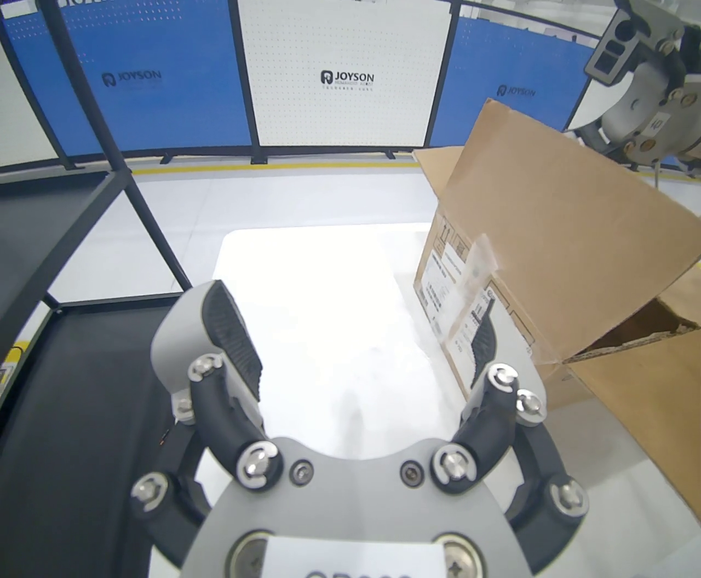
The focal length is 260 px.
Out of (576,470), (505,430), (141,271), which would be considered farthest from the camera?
(141,271)

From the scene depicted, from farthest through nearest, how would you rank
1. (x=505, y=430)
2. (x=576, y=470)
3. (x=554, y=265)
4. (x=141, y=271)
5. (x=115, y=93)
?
(x=115, y=93) → (x=141, y=271) → (x=576, y=470) → (x=554, y=265) → (x=505, y=430)

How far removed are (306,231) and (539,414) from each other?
1.681 ft

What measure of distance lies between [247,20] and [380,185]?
4.617 ft

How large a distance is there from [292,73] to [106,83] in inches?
50.08

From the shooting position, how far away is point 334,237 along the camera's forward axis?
1.752 feet

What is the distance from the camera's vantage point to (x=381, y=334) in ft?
1.272

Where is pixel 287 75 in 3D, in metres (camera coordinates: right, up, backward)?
(-0.507, 1.585, -1.865)

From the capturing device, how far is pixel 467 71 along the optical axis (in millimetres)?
2034

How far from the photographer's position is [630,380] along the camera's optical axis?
6.77 inches

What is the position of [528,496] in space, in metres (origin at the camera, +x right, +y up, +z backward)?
(0.046, -0.055, -0.065)

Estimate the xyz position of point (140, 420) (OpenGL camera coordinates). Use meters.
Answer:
(-0.424, -0.257, -0.489)

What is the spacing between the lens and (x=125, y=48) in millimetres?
1502

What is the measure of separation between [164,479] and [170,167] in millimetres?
2708

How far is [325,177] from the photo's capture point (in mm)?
2146

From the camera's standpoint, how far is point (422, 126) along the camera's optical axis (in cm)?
232.6

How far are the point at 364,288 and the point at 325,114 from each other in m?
2.212

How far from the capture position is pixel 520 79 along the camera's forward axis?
7.003ft

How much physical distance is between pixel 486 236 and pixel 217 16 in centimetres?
234.9

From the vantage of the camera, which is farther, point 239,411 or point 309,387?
point 309,387

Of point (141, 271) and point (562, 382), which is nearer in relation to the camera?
point (562, 382)

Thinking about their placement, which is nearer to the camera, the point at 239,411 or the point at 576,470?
the point at 239,411

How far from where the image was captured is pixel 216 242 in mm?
1498
